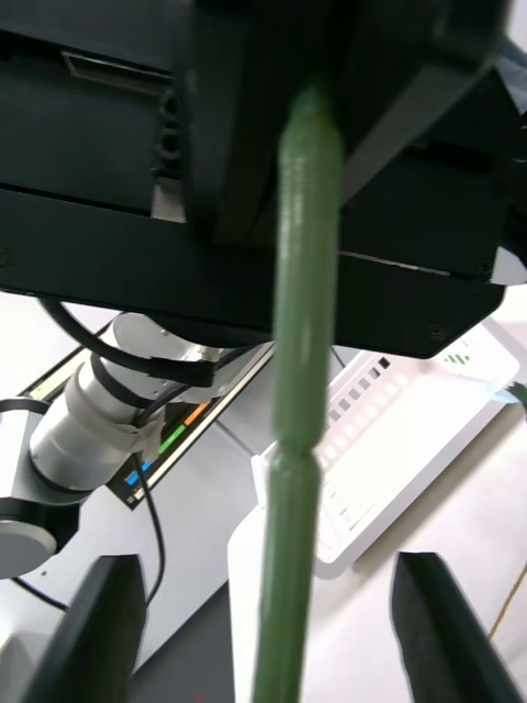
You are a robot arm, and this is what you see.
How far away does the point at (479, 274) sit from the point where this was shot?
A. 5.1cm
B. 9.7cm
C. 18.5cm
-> B
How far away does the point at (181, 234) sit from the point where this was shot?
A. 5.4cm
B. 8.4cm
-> B
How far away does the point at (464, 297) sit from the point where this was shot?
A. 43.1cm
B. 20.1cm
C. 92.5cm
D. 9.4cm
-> D
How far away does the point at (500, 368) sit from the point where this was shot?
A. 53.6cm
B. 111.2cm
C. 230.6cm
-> A
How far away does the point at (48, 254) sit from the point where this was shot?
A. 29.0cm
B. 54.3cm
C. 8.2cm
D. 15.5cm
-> C
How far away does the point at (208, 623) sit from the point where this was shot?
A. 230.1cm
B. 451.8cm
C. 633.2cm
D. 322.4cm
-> A
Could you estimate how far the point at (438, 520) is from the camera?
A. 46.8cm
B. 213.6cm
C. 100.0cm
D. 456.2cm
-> A
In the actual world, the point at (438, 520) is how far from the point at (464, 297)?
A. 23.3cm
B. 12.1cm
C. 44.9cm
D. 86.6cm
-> C
